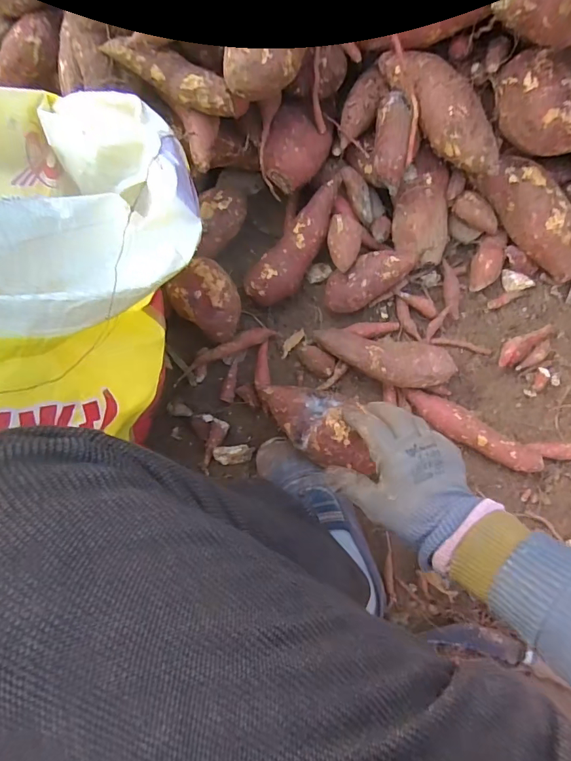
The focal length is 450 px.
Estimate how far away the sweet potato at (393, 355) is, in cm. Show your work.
Endpoints: (319, 345), (457, 367)
Actual size ≈ 16.8 cm
Apparent size = sqrt((457 - 319)^2 + (367 - 345)^2) = 140 px
Distance from the camera = focal length * actual size / apparent size = 450 * 16.8 / 140 = 54.0 cm
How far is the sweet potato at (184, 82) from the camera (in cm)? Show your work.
Endpoints: (106, 41), (243, 115)
Actual size ≈ 14.8 cm
Apparent size = sqrt((243 - 106)^2 + (115 - 41)^2) = 156 px
Distance from the camera = focal length * actual size / apparent size = 450 * 14.8 / 156 = 42.7 cm
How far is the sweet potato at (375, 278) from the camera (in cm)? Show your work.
Endpoints: (327, 308), (413, 253)
Actual size ≈ 12.3 cm
Apparent size = sqrt((413 - 327)^2 + (308 - 253)^2) = 102 px
Distance from the camera = focal length * actual size / apparent size = 450 * 12.3 / 102 = 54.3 cm
